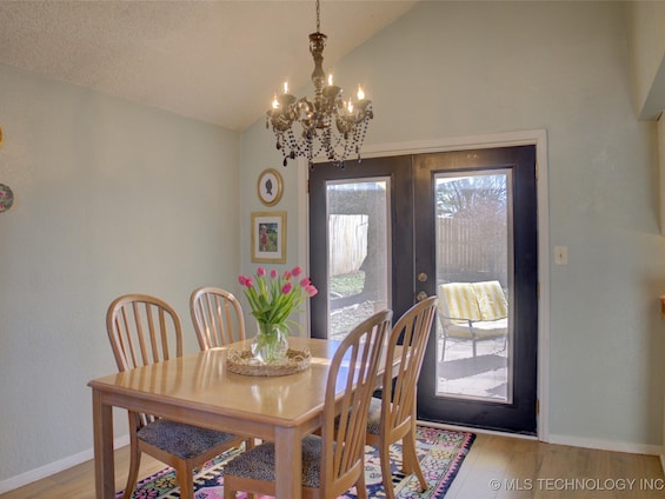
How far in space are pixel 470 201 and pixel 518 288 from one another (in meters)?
0.63

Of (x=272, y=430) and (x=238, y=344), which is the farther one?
(x=238, y=344)

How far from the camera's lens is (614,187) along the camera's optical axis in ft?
9.67

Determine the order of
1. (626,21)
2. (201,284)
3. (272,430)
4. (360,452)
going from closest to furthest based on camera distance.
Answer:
(272,430) < (360,452) < (626,21) < (201,284)

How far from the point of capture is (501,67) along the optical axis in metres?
3.22

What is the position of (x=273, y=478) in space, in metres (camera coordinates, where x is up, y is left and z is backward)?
(-0.78, 0.20, -1.70)

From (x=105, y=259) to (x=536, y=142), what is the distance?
2726mm

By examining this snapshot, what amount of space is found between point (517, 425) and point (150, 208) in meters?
2.75

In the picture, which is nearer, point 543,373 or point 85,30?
point 85,30

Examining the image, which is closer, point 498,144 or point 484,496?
point 484,496

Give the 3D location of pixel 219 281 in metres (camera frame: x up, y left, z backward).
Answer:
(-0.25, 0.88, -3.91)

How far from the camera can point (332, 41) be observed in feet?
11.4

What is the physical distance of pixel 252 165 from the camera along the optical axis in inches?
161

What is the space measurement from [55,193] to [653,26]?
2.99 meters

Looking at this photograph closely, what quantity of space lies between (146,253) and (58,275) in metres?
0.61

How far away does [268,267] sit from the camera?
157 inches

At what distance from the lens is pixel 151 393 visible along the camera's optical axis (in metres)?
1.76

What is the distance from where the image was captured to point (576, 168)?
9.97ft

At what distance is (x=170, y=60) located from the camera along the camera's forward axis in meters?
2.98

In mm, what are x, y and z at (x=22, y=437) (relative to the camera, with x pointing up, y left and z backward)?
(-967, 1595, -2569)

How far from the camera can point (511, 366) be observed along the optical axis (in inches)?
126

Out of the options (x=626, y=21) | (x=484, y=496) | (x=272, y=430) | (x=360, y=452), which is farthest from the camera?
(x=626, y=21)

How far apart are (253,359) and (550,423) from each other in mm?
2027
